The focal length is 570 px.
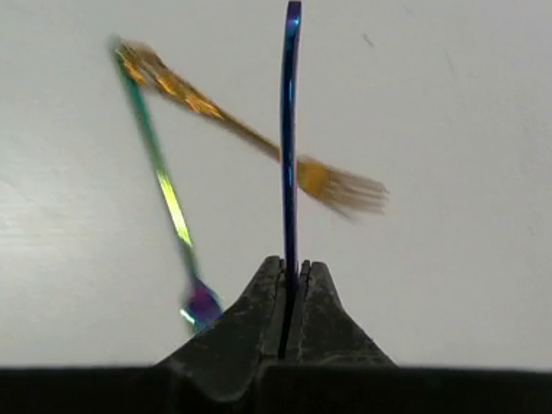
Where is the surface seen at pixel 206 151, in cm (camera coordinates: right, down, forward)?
(-4.3, -3.5, 36.5)

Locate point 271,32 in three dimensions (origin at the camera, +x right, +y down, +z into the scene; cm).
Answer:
(-0.3, -12.7, 41.5)

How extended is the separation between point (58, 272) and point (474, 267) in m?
0.35

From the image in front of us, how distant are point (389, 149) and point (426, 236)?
0.08m

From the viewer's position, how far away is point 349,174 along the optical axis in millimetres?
431

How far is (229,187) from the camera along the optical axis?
1.213 ft

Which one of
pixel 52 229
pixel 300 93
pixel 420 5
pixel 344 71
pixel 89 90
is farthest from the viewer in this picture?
pixel 420 5

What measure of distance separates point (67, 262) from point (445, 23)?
0.42 m

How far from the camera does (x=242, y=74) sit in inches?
15.50

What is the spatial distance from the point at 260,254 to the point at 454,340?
19.8cm

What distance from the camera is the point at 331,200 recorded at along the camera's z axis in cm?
41.5

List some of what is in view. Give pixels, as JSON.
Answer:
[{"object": "blue knife", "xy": [289, 133]}]

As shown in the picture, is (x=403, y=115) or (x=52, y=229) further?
(x=403, y=115)

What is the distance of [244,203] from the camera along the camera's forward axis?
1.224 ft

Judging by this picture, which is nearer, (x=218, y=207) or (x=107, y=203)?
(x=107, y=203)

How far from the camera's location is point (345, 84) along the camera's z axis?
44.9cm

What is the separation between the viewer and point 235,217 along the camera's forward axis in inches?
14.47

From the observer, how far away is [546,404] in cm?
3.2
